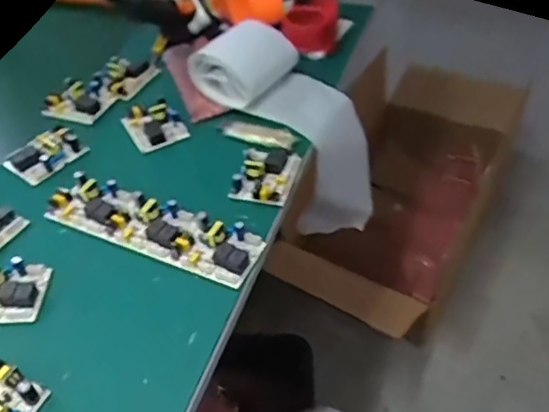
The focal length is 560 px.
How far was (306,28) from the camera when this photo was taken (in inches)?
36.52

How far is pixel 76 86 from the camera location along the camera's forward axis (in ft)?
2.564

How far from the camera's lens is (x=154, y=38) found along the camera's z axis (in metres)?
0.896

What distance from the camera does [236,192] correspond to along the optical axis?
632 mm

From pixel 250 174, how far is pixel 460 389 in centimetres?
96.1

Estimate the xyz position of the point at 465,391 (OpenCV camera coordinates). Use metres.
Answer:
(0.453, 0.440, 1.340)

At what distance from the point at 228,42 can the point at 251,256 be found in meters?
0.287

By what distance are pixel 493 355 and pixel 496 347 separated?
0.019 meters

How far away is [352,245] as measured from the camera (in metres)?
1.551

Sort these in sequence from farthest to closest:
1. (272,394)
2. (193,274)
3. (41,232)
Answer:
(272,394), (41,232), (193,274)

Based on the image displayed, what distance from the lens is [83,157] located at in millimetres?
702

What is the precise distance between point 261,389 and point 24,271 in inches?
26.76

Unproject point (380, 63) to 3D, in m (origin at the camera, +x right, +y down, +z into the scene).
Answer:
(0.357, -0.477, 1.891)

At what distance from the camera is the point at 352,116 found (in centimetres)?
80.4

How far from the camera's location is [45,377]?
0.493 m

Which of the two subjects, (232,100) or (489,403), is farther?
(489,403)

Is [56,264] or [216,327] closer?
[216,327]

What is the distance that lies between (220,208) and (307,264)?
2.334ft

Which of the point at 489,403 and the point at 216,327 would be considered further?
the point at 489,403

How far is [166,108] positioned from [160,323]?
0.318m

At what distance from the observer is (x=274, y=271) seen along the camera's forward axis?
49.16 inches

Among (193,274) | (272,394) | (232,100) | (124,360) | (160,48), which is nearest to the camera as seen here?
(124,360)

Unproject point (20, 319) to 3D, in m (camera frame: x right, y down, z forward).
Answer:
(-0.240, 0.107, 0.531)
